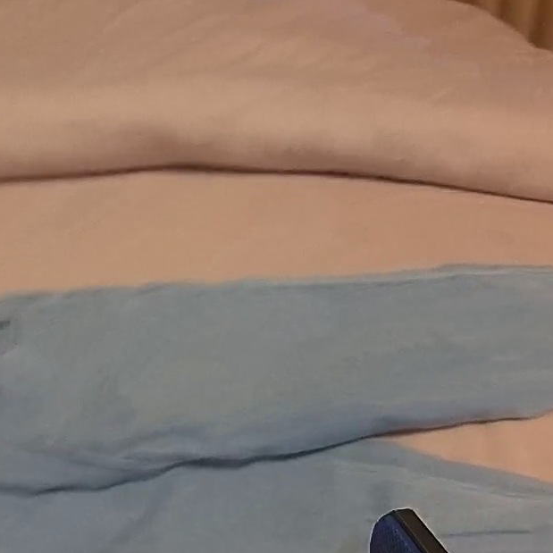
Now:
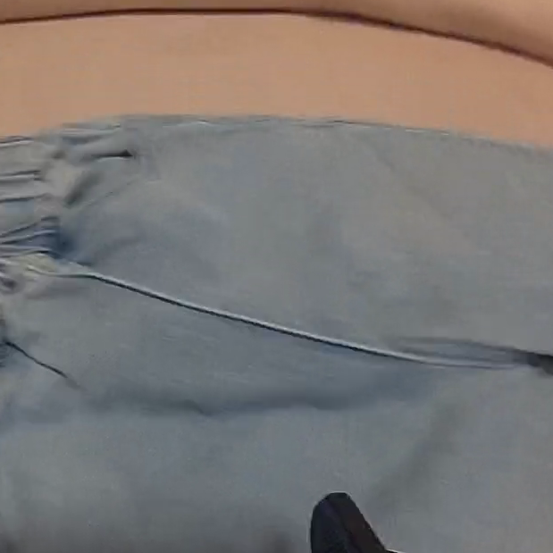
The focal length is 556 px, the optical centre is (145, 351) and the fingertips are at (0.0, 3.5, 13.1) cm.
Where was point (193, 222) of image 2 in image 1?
[41, 386]
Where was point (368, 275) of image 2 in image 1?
[151, 414]
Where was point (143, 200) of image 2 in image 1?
[7, 362]
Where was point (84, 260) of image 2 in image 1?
out of view
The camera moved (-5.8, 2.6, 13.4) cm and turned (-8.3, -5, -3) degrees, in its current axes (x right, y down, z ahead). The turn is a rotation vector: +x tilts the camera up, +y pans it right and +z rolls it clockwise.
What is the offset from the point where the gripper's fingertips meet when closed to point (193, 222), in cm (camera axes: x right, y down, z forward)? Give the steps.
Match in image 1: (41, 386)
Lens distortion: small
Without the rotation = (41, 386) rotated by (8.3, 5, 3) degrees = (91, 301)
Disparity in x = 91 - 193 = -102 px
Pixels from centre = 91 - 145 = -54 px
Depth = (focal length × move right - pixels from centre × move ahead) / disparity = (556 × (-5.8) - (-54) × 13.4) / (-102) = (-3224.8 - (-723.6)) / (-102) = -2501.2 / (-102) = 24.5 cm
Right of the camera = (x - centre x) × depth / focal length = (193 - 145) × 24.5 / 556 = 2.1 cm
Down from the camera = (y - centre y) × depth / focal length = (222 - 351) × 24.5 / 556 = -5.7 cm
Offset = (right, down, depth) - fingertips = (2.1, -5.7, 24.5) - (0.0, 3.5, 13.1) = (2.1, -9.2, 11.4) cm
Would the fingertips close on that exact spot? no
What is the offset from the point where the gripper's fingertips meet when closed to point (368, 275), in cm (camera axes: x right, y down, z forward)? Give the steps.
Match in image 1: (151, 414)
Lens distortion: too large to triangulate
Depth ≈ 23.3 cm
Right of the camera ≈ 10.0 cm
Down from the camera ≈ -3.4 cm
Offset = (right, down, depth) - fingertips = (10.0, -3.4, 23.3) - (0.0, 3.5, 13.1) = (10.0, -6.9, 10.2) cm
Would the fingertips close on that exact spot? no
